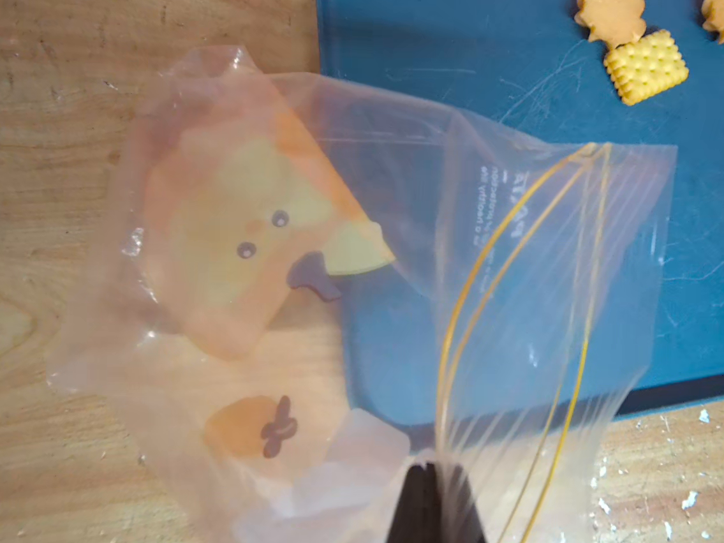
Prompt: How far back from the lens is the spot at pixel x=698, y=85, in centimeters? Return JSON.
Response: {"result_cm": 23.3}

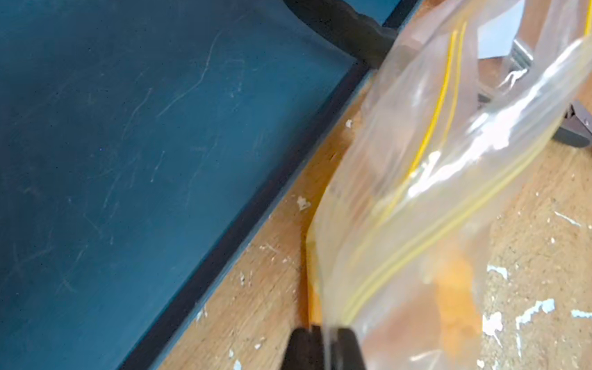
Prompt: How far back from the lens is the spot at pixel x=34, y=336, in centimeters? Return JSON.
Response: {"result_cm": 19.3}

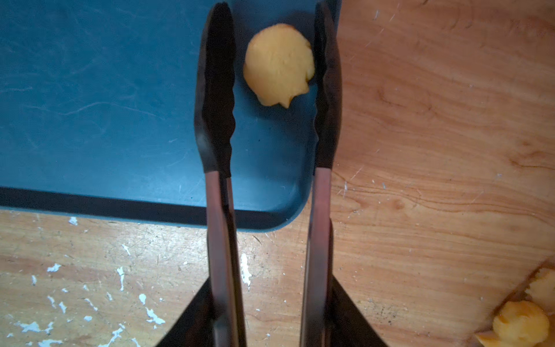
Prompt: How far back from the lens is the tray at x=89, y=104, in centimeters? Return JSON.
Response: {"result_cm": 13.0}

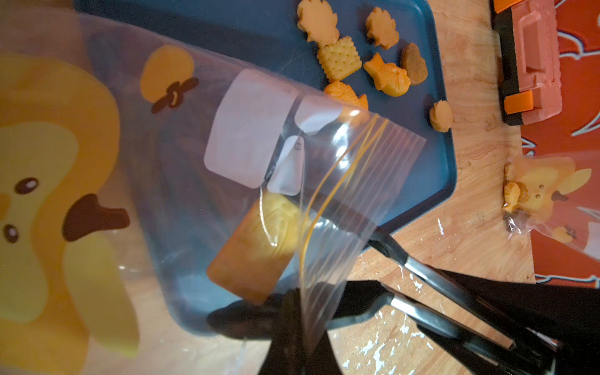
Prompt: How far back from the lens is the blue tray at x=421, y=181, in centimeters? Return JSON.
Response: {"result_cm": 28.8}

